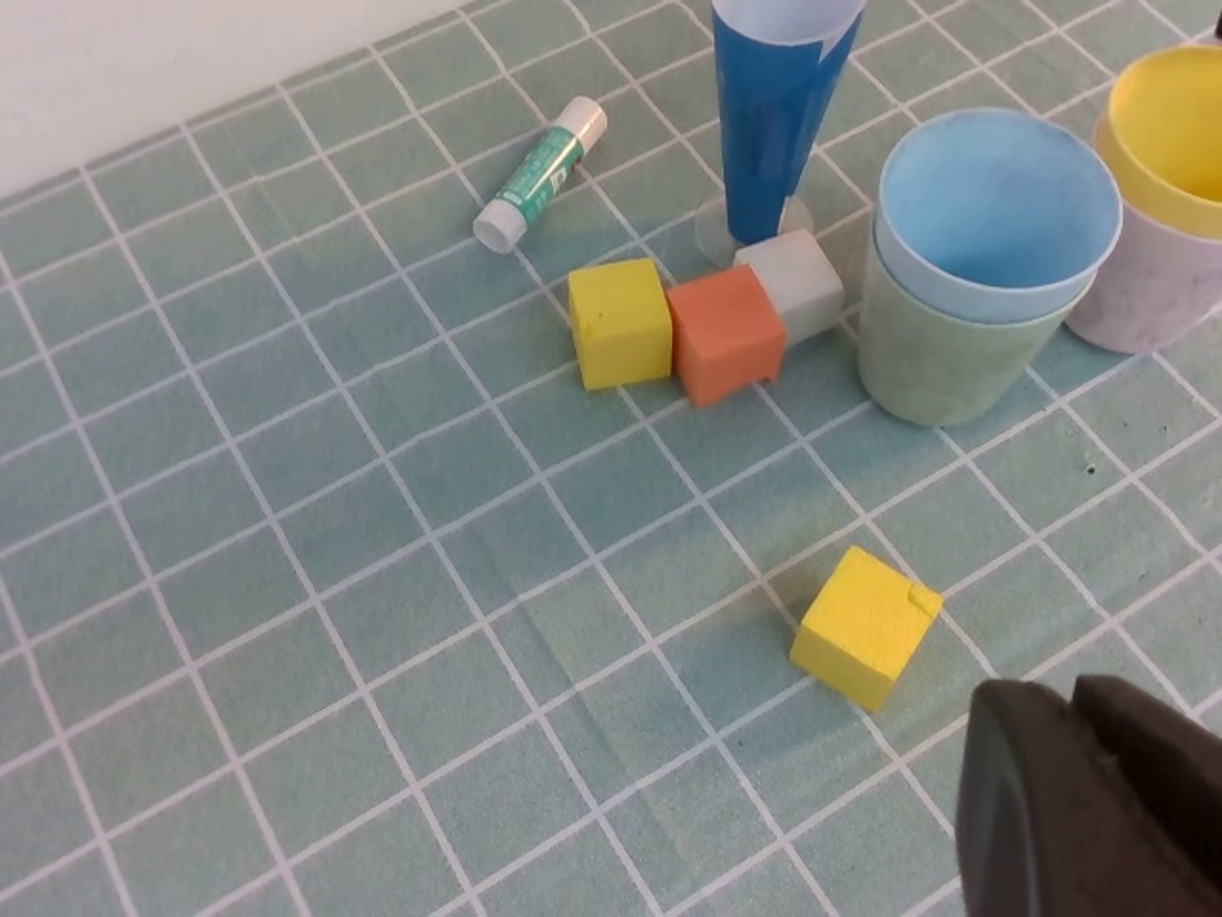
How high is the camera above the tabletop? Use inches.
15.5 inches
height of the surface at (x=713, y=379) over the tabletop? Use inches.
0.8 inches
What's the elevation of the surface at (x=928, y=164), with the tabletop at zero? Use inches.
3.6 inches
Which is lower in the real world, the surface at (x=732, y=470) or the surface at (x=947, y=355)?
The surface at (x=732, y=470)
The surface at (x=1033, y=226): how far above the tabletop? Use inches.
2.9 inches
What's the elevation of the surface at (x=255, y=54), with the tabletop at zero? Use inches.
0.7 inches
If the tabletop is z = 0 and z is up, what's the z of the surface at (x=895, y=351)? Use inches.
1.9 inches
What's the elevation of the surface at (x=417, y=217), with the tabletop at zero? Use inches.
0.0 inches
